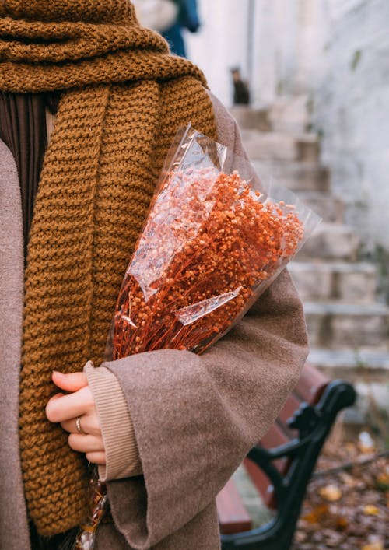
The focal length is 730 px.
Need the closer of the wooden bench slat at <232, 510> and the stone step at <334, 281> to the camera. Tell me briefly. The wooden bench slat.
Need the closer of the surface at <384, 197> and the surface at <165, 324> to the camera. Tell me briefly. The surface at <165, 324>.
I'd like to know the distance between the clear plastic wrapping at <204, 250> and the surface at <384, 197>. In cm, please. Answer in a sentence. They're about 274.2 cm apart.
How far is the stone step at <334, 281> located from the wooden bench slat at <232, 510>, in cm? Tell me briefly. Roughly 191.9 cm.
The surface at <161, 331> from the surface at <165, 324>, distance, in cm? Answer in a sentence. I'd say 2.1 cm.
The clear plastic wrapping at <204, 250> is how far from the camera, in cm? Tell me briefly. 101.3 cm or so.
